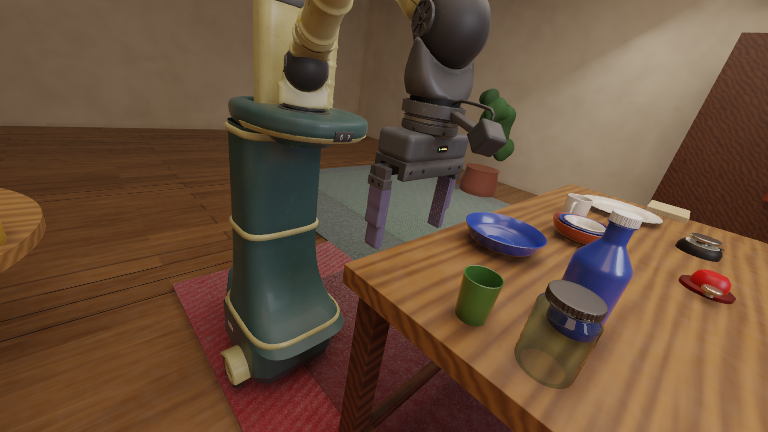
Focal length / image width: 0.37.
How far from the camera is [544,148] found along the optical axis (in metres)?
4.173

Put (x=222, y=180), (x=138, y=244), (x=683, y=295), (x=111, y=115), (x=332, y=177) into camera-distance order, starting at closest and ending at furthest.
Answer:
(x=683, y=295) → (x=138, y=244) → (x=222, y=180) → (x=332, y=177) → (x=111, y=115)

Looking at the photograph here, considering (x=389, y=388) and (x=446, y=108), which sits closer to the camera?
(x=446, y=108)

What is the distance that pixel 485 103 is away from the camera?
3.536 meters

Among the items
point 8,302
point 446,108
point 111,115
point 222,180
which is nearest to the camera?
point 446,108

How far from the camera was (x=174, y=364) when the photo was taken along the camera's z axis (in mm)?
1174

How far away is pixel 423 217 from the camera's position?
285.7 centimetres

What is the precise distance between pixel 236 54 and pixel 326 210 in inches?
144.40

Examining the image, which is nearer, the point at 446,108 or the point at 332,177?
the point at 446,108

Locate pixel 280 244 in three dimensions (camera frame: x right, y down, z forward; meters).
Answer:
(-0.355, 0.098, 1.042)

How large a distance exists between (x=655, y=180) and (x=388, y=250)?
4080 millimetres

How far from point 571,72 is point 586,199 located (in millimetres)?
3476

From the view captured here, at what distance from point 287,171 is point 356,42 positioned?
609.1 centimetres

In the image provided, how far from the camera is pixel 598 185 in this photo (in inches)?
149.89

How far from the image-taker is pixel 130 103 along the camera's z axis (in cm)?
409.3

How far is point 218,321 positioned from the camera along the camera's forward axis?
54.07 inches

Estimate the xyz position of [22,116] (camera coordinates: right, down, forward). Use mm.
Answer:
(-4165, -1147, 3497)

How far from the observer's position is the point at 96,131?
3793 mm

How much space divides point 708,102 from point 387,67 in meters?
4.702

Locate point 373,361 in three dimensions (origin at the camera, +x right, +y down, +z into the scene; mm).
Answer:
(-26, 358, 747)

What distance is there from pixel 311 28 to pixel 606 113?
4.188 meters

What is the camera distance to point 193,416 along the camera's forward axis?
101.8 cm
